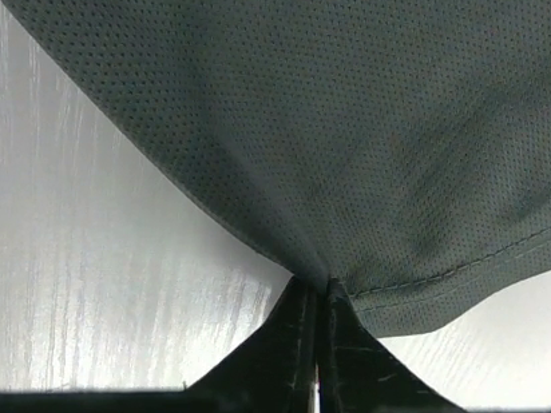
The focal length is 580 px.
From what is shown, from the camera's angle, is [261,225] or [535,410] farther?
[261,225]

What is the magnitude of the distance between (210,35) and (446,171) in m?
0.07

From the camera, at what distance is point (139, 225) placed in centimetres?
12.7

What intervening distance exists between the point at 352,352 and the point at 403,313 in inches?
2.64

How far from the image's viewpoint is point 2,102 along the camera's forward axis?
10.7 centimetres

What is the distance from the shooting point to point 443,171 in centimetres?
13.8

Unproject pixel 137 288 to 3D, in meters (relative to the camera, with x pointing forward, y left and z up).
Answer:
(0.136, 0.032, -0.019)

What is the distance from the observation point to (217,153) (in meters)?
0.12

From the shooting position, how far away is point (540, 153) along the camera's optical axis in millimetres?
140

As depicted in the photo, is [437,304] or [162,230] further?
[437,304]

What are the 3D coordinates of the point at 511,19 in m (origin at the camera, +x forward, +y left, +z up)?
(0.123, -0.051, 0.041)

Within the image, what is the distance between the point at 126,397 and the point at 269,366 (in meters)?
0.06

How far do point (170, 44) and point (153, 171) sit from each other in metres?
0.03

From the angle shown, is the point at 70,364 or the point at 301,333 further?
the point at 70,364

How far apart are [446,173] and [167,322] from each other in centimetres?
7.7

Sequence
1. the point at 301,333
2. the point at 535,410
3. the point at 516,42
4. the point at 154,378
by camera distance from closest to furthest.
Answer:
1. the point at 535,410
2. the point at 301,333
3. the point at 516,42
4. the point at 154,378

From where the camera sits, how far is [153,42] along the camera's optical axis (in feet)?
0.36

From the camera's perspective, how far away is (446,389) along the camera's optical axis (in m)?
0.19

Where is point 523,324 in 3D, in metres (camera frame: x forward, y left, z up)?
(0.182, -0.081, -0.038)

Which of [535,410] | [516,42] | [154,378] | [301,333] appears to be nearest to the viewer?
[535,410]

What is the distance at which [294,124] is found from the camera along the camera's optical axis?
0.408 feet

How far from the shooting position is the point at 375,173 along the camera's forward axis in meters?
0.14

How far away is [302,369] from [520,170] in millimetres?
85
